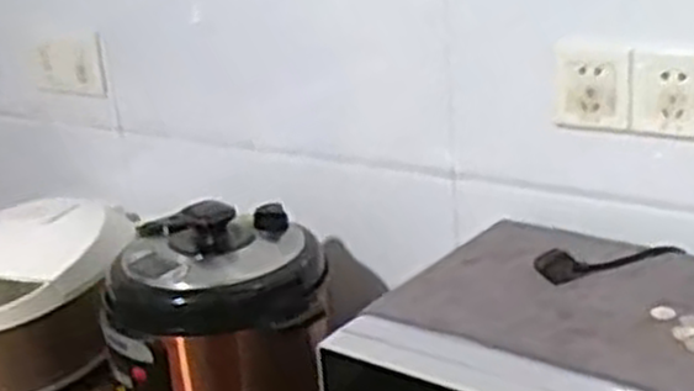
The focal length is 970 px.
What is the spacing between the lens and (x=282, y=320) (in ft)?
3.440

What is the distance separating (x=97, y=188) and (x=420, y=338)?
3.629ft

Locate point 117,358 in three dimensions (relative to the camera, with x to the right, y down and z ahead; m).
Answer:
(-0.260, 0.184, 1.094)

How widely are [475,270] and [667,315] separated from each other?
19.1cm

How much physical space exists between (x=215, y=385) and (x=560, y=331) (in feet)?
1.426

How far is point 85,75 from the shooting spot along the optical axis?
1.446 m

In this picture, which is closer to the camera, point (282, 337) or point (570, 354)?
point (570, 354)

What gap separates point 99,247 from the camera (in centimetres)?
136.5

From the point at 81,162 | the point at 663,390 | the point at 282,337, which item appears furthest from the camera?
the point at 81,162

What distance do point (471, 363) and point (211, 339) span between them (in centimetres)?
35.5

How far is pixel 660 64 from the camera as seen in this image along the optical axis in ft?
3.092

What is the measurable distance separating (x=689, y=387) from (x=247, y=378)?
1.696 feet

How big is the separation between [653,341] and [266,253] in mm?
479

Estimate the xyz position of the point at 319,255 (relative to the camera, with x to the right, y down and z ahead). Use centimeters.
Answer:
(-3.2, 7.1, 114.5)

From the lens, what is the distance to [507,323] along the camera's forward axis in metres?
0.847

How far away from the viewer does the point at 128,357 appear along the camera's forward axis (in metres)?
1.076

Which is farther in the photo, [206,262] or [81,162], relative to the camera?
[81,162]

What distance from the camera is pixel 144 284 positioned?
3.564ft

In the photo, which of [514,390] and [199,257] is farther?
[199,257]

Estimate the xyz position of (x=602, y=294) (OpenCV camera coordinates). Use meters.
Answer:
(0.229, 0.089, 0.873)

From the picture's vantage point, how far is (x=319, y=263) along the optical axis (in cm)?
113.1

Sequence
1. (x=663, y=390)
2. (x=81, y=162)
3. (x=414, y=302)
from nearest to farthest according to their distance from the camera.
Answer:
(x=663, y=390), (x=414, y=302), (x=81, y=162)

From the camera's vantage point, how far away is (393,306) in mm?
901
